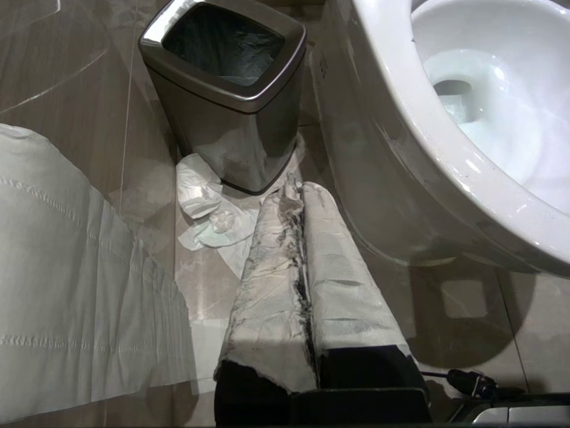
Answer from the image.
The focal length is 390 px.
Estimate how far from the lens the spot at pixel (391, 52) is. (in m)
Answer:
Around 0.498 metres.
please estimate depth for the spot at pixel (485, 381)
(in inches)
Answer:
It's roughly 21.4 inches from the lens.
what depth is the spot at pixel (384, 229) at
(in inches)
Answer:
28.9 inches.
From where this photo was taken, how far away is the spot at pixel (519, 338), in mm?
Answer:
About 701 millimetres from the camera.
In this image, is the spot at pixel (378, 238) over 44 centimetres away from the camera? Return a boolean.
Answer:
true
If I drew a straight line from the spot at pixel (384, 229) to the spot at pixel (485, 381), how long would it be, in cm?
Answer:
28.9 centimetres
